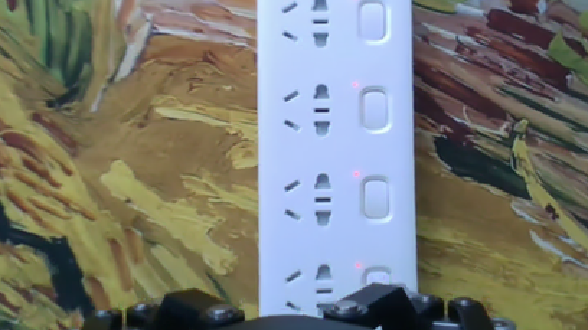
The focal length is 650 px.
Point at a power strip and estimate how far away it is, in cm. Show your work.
Position in the image: (337, 182)
Endpoints: (259, 133), (412, 131)
Size in pixels = sqrt((412 - 259)^2 + (133 - 131)^2) = 153 px
Real size: about 7.2 cm
Depth = focal length * real size / size in pixels = 650 * 7.2 / 153 = 30.6 cm
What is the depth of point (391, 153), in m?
0.30
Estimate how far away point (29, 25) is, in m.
0.33
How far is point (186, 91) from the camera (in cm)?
33.1
